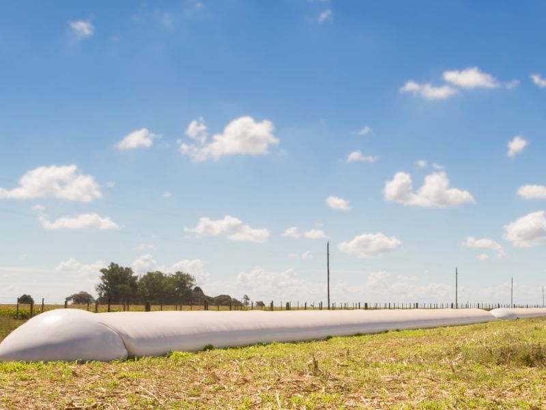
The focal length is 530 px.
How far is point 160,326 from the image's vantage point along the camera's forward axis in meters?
19.0

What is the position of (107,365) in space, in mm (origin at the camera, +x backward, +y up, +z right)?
(-15195, -4605, -4742)

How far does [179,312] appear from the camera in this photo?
2209 centimetres

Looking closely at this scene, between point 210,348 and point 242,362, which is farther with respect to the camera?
point 210,348

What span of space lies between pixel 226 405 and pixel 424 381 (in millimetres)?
5575

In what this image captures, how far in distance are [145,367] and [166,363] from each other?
4.14ft

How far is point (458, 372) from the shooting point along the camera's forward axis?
1492 cm

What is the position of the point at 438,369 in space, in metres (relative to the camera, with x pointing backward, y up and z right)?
(-15.66, -4.85, 4.89)

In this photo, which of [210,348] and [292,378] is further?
[210,348]

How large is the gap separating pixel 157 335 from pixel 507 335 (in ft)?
53.2

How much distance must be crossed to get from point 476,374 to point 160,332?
34.1ft

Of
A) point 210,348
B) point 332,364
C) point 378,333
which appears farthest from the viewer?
point 378,333

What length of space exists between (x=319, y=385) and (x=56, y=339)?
8.07 metres

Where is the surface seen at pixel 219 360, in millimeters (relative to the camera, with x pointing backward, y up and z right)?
(-17172, -5027, -1735)

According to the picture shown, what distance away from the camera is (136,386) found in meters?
12.7

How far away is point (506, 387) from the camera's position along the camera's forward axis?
13375mm

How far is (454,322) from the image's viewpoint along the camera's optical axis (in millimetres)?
45406

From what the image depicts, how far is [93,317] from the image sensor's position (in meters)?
17.2

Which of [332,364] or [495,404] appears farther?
[332,364]

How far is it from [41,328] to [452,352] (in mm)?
13807

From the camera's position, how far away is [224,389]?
12953 mm

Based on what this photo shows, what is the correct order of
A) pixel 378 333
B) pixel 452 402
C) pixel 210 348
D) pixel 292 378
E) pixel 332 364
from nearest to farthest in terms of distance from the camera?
pixel 452 402, pixel 292 378, pixel 332 364, pixel 210 348, pixel 378 333

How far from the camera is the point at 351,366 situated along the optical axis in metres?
16.3
